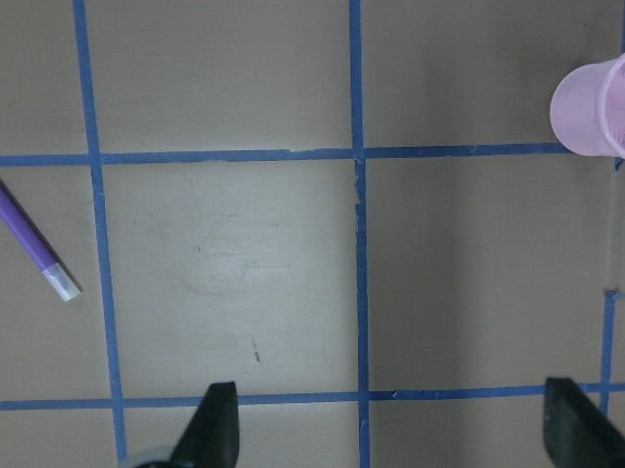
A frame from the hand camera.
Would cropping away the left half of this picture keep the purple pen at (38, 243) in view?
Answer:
no
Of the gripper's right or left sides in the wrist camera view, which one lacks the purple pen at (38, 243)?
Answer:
right
